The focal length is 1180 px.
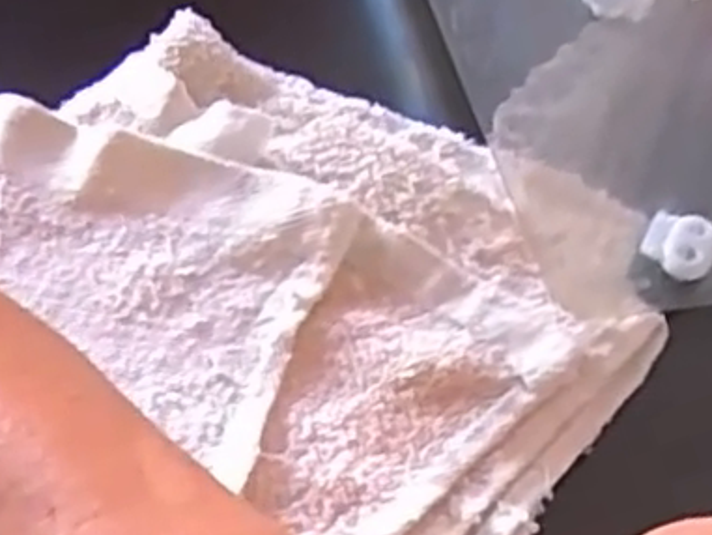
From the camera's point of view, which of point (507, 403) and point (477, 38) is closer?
point (507, 403)

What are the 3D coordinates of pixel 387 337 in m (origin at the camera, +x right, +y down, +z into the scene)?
(0.008, 0.019, 0.316)

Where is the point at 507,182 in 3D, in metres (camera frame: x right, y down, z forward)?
(0.045, -0.026, 0.359)

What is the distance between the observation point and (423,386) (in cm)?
30.8

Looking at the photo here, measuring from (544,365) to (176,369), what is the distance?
97mm

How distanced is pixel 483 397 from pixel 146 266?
0.096 meters

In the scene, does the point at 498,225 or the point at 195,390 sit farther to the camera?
the point at 498,225

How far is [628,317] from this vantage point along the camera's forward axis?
1.095 feet

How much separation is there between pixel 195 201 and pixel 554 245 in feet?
0.341

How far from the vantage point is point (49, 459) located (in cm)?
22.3

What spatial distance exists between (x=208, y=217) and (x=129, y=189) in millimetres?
24

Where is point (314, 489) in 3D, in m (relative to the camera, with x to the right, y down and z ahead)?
(-0.010, 0.054, 0.288)

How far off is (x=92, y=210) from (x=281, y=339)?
0.219ft

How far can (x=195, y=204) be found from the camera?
32.9cm

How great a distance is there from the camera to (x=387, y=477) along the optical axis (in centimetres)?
29.3

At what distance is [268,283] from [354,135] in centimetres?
5.9

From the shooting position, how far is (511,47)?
352 mm

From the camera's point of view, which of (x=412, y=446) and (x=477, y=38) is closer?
(x=412, y=446)

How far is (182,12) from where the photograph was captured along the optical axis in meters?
0.365

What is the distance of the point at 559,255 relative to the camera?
34.4cm

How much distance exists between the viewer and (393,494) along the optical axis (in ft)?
0.950
